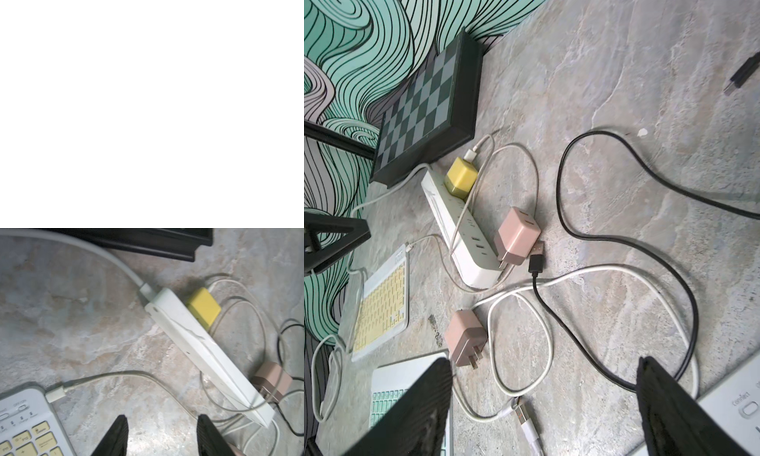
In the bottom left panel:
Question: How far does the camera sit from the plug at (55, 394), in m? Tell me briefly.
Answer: The plug at (55, 394) sits 0.167 meters from the camera.

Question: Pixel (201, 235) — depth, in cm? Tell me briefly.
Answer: Pixel (201, 235) lies at roughly 16.3 centimeters from the camera.

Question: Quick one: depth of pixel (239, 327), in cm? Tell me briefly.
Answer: The camera sees pixel (239, 327) at a depth of 23.5 centimeters.

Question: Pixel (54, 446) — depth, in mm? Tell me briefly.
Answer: Along the camera's viewing axis, pixel (54, 446) is 170 millimeters out.

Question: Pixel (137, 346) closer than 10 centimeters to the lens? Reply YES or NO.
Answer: NO

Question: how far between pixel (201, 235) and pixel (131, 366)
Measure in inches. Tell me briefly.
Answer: Taking depth into account, pixel (201, 235) and pixel (131, 366) are 6.6 inches apart.

